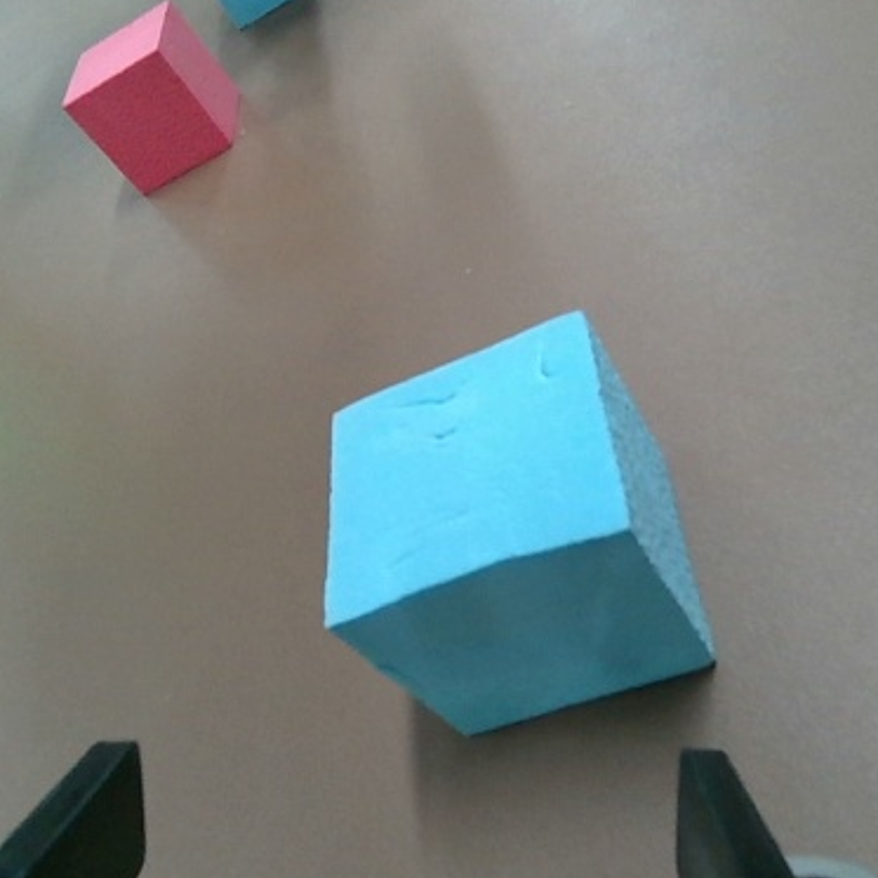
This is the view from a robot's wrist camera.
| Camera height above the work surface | 19.0 cm |
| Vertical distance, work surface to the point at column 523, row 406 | 6.0 cm |
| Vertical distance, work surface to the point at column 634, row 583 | 4.1 cm |
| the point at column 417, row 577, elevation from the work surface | 6.0 cm |
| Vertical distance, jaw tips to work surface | 4.6 cm |
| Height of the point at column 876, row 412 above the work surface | 0.0 cm |
